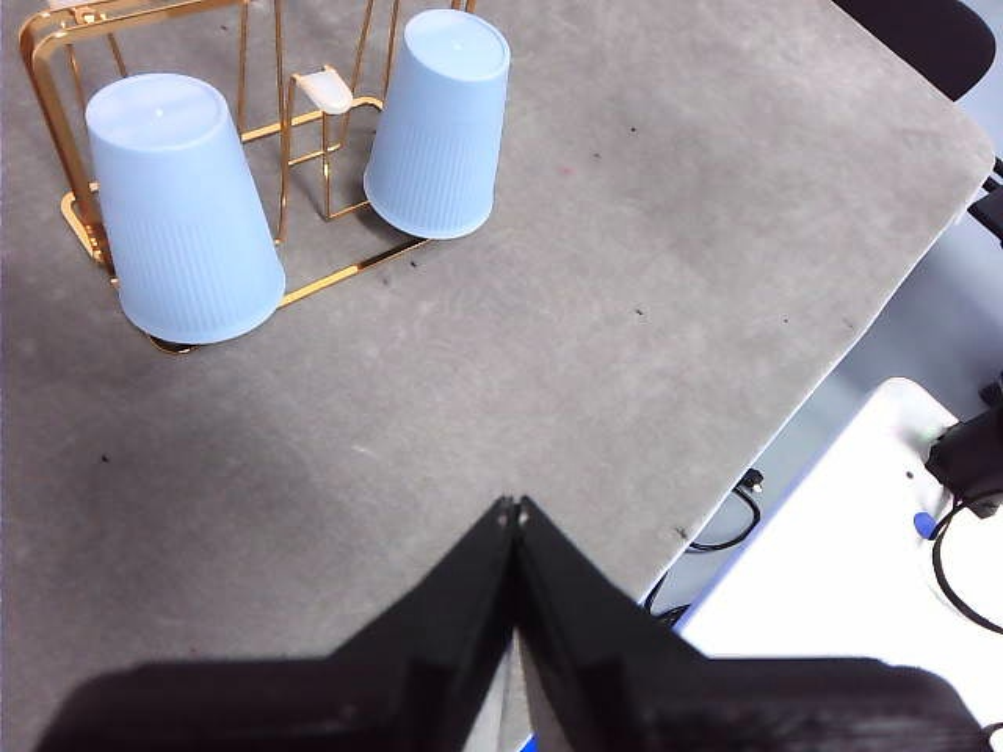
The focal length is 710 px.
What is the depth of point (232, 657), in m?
0.35
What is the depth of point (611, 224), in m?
0.55
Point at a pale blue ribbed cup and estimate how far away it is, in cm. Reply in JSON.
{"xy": [199, 273], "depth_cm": 33.6}
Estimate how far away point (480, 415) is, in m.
0.45
